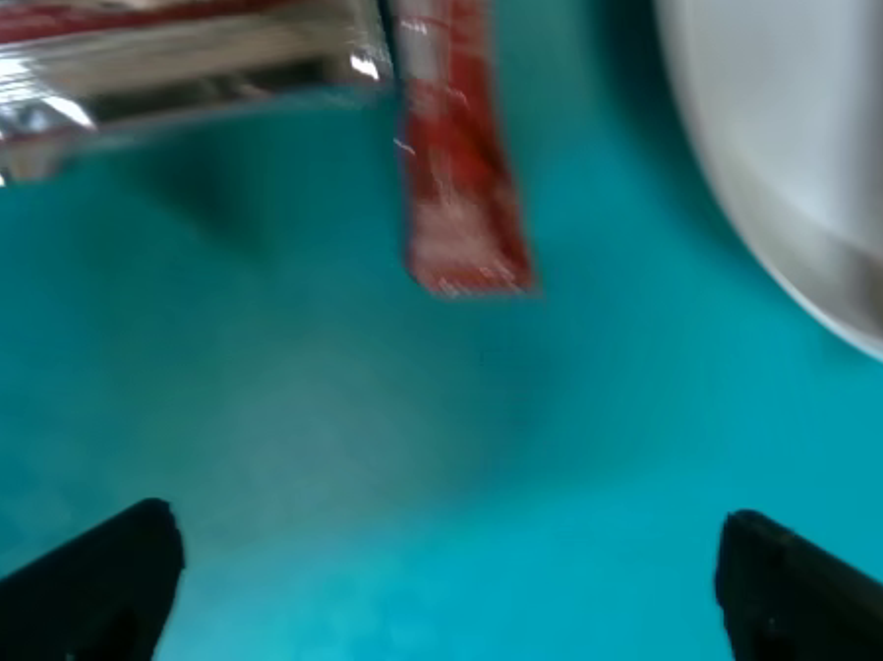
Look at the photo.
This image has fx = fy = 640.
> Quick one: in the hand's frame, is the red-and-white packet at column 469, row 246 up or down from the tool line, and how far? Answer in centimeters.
Move 3 cm up.
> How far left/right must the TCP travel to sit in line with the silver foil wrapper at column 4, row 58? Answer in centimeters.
Should be 6 cm left.
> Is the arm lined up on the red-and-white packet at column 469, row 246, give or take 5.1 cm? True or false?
True.
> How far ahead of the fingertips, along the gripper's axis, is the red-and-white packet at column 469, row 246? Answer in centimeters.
3 cm or so.
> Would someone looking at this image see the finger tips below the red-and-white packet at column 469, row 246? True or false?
True.
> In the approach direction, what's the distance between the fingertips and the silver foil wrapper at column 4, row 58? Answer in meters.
0.02 m forward.
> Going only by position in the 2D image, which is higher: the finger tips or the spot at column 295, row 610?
The finger tips are higher in the 2D image.
